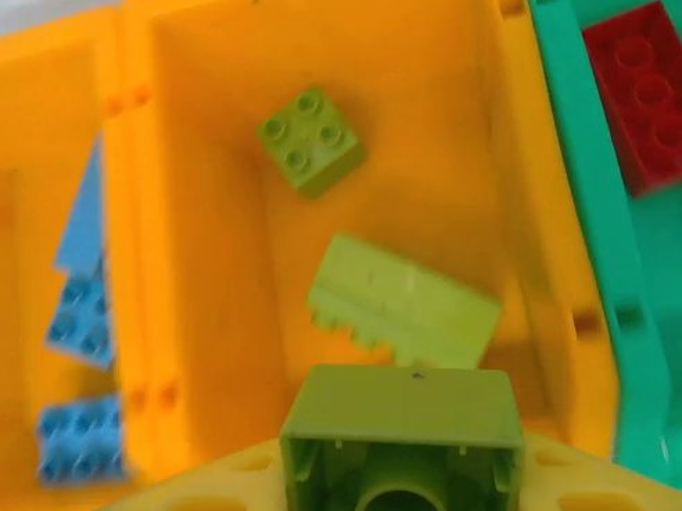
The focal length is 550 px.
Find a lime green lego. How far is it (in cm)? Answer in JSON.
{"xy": [404, 457], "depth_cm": 7.9}
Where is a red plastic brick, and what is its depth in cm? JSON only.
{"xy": [671, 139], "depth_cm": 19.0}
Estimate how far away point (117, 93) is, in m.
0.164
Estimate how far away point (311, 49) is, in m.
0.192
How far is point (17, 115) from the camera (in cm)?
20.2
